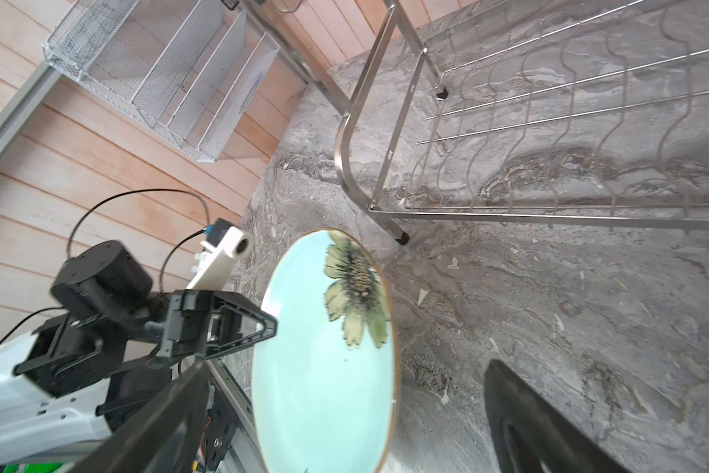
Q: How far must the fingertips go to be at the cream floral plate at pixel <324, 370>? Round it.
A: 17 cm.
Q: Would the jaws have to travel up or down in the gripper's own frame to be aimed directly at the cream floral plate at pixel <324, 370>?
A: Down.
